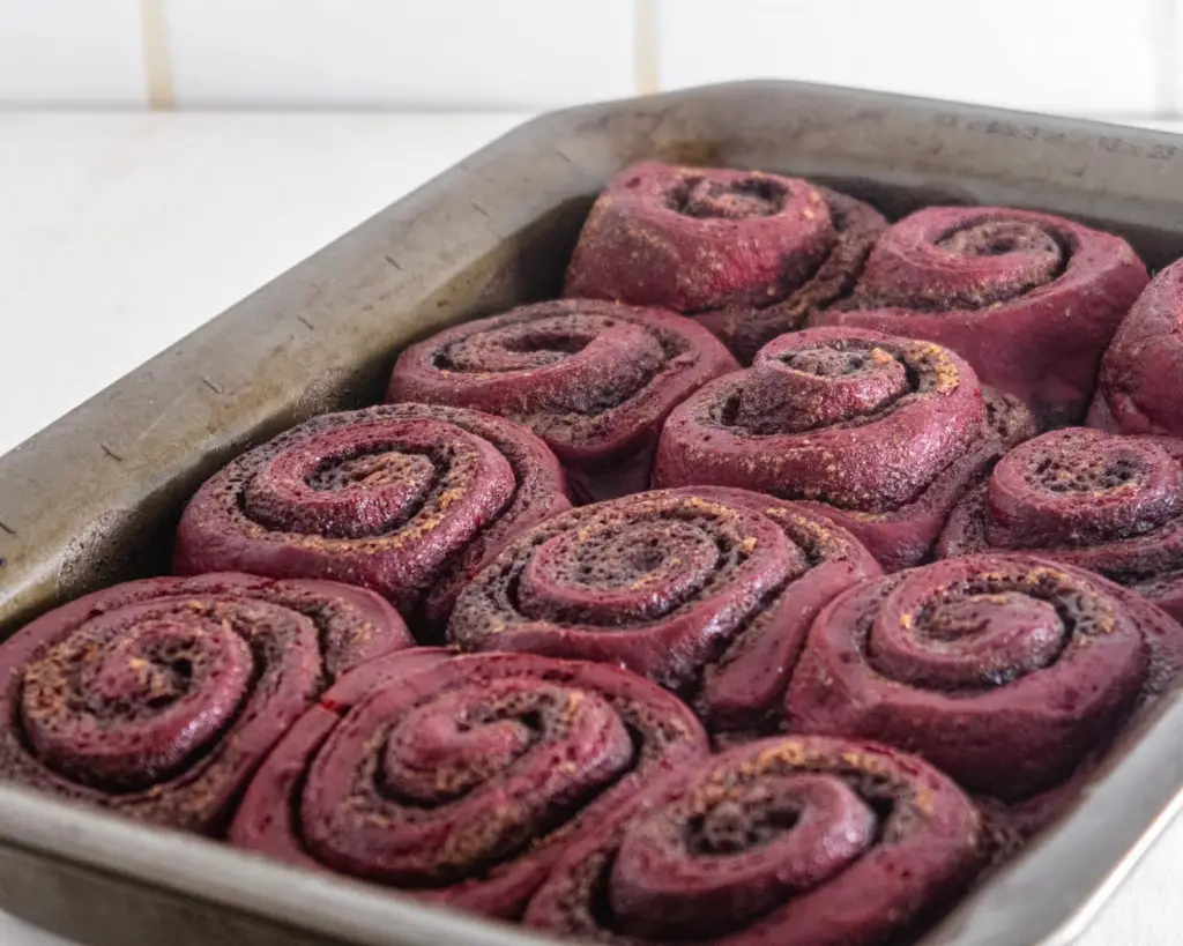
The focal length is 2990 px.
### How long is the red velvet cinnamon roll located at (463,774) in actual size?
About 8.0 cm.

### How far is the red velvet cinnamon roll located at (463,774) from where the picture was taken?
Roughly 50.4 cm from the viewpoint.

